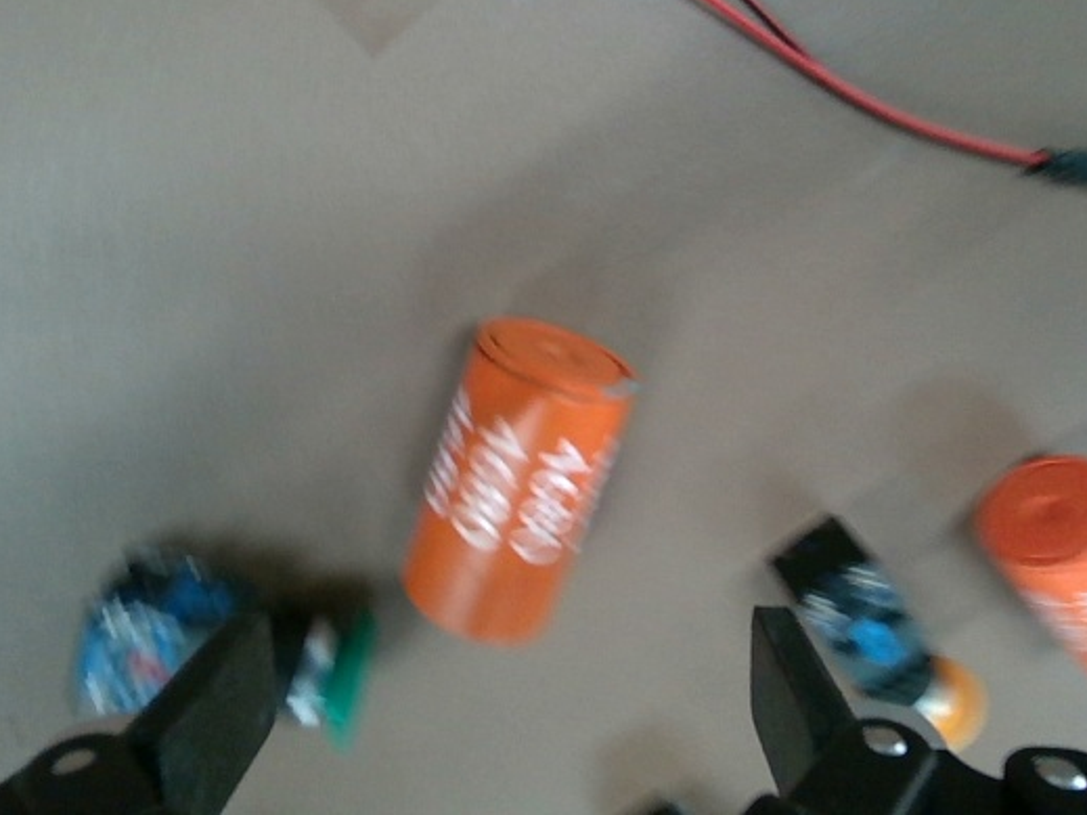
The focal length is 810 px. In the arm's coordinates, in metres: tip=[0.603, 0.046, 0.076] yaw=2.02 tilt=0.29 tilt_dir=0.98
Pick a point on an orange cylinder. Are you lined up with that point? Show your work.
Orange cylinder: at (520, 480)
Spot straight below the gripper: (499, 499)
Offset right in the picture: about 0.006 m
Offset up in the picture: about 0.005 m
Picture right, in the arm's axes = (cos(yaw), sin(yaw)) = (cos(2.02), sin(2.02)) = (-0.434, 0.901)
Picture up, in the arm's axes = (-sin(yaw), cos(yaw)) = (-0.901, -0.434)
Move = offset right * picture right + offset up * picture up = 0.006 * (-0.434, 0.901) + 0.005 * (-0.901, -0.434) = (-0.007, 0.003) m
New position = tip + move = (0.603, 0.046) + (-0.007, 0.003) = (0.596, 0.049) m
Distance to move = sqrt((-0.007)^2 + 0.003^2) = 0.008 m
Lined up (within 0.02 m)? 0.008 < 0.02, so yes
